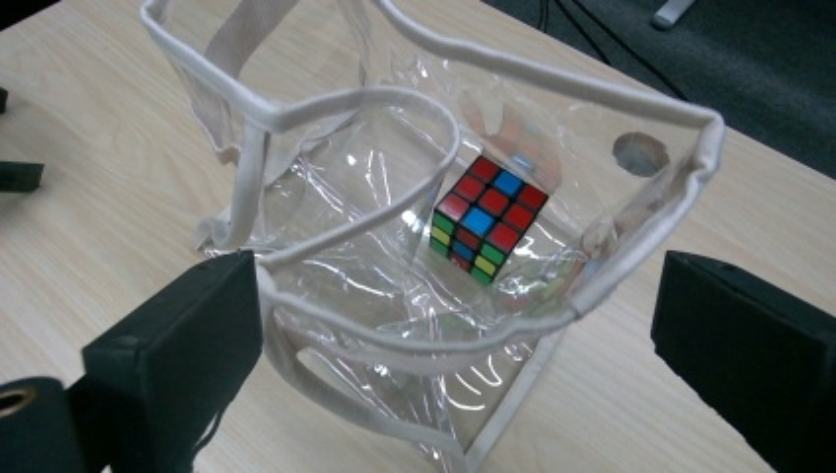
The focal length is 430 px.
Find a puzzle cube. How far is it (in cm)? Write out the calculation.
Pixel: (486, 211)
Edge pixels: (451, 262), (512, 174)
Span in pixels = sqrt((512 - 451)^2 + (262 - 174)^2) = 107 px
Real span ≈ 7.6 cm
Depth = focal length * real span / span in pixels = 430 * 7.6 / 107 = 30.5 cm
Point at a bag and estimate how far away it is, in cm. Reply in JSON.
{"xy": [411, 123], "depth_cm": 37.6}
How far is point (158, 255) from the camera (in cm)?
31.3
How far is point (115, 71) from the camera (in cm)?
39.1
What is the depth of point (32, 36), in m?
0.406
